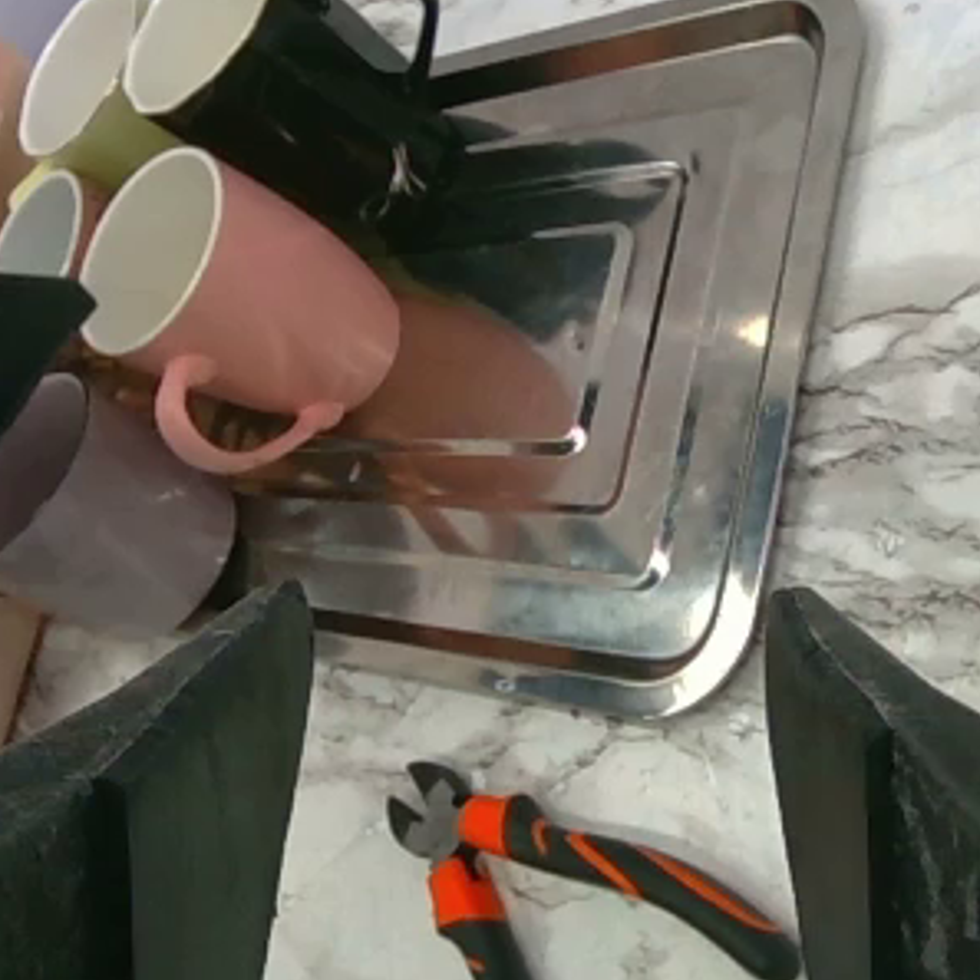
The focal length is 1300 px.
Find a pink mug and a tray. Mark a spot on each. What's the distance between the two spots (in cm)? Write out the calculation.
Pink mug: at (229, 298), depth: about 46.4 cm
Tray: at (539, 522), depth: about 44.9 cm
Offset across the image: about 13.7 cm
Depth offset = 46.4 - 44.9 = 1.5 cm
Straight-line distance = sqrt(offset across the image^2 + depth offset^2) = sqrt(13.7^2 + 1.5^2) = 13.8 cm
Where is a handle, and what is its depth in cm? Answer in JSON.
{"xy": [509, 826], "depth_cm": 39.4}
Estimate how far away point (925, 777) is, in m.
0.09
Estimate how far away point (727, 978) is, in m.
0.35
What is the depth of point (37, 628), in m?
0.62
